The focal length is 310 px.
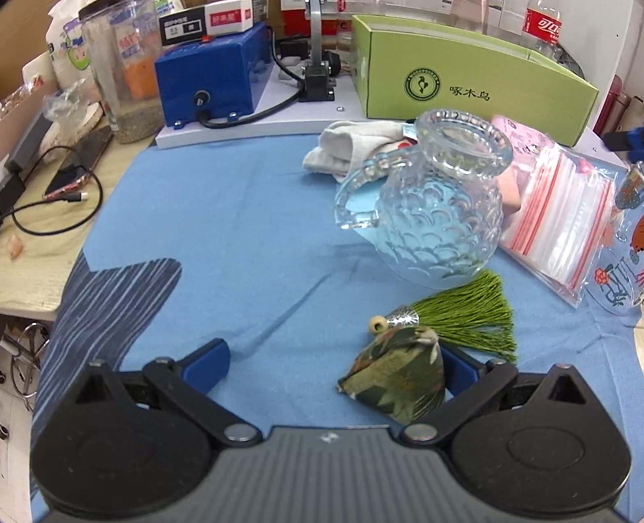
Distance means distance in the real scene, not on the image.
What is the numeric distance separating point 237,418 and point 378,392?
0.070m

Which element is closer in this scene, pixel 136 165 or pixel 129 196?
pixel 129 196

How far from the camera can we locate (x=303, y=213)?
20.9 cm

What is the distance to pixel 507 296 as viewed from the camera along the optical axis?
0.538 ft

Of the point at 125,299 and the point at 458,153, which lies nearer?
the point at 458,153

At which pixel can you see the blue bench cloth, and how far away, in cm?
(240, 225), 20.4 cm

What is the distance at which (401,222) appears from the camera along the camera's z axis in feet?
0.508

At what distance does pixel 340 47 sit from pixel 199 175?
27.9cm

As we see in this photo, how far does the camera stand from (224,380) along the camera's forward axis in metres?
0.140

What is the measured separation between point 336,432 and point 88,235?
25.4 centimetres

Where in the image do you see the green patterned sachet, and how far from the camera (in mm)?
[399,380], 111 mm

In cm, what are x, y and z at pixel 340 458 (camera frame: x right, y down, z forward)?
(0.3, 3.8, 5.1)

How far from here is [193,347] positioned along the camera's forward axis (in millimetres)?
151

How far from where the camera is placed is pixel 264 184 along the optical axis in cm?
23.0

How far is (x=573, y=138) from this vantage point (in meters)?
0.256

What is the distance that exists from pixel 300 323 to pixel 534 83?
31.5 centimetres

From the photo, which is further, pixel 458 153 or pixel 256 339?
pixel 256 339

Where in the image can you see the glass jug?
(430, 208)

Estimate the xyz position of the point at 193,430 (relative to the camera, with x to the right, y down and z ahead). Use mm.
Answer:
(-28, 37, 55)

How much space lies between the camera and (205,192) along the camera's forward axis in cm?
22.8
